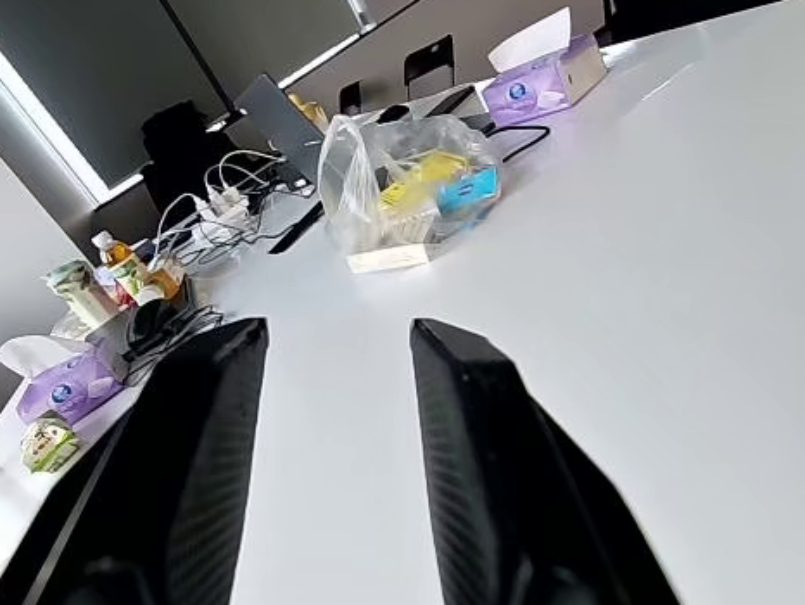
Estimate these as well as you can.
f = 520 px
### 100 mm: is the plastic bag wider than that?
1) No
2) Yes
2

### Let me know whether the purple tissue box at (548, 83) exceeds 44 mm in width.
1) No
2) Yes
2

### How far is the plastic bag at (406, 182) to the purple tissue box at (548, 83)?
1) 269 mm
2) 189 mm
1

